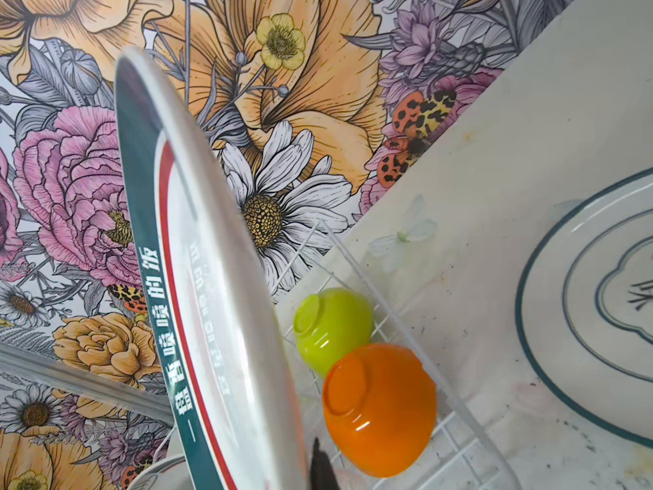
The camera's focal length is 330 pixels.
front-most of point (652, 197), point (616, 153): Point (652, 197).
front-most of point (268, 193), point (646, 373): Point (646, 373).
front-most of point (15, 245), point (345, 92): Point (345, 92).
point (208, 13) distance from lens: 43 cm.
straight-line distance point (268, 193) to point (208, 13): 23 cm.
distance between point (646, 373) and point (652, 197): 12 cm.
